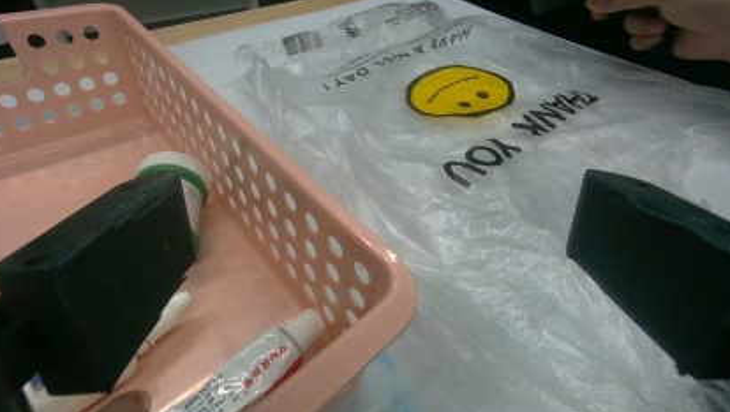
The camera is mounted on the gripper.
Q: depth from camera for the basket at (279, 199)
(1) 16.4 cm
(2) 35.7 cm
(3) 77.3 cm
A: (1) 16.4 cm
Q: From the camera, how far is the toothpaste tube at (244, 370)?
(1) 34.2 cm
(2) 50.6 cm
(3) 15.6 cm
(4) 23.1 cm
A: (3) 15.6 cm
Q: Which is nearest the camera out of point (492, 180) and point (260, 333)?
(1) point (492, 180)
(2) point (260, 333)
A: (2) point (260, 333)
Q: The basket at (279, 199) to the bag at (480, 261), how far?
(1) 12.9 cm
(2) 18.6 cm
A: (1) 12.9 cm
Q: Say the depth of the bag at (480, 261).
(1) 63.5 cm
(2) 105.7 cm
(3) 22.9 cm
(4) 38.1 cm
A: (3) 22.9 cm
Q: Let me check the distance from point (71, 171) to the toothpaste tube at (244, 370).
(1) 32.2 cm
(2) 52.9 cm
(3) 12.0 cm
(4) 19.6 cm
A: (4) 19.6 cm
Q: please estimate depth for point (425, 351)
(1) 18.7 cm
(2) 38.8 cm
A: (1) 18.7 cm
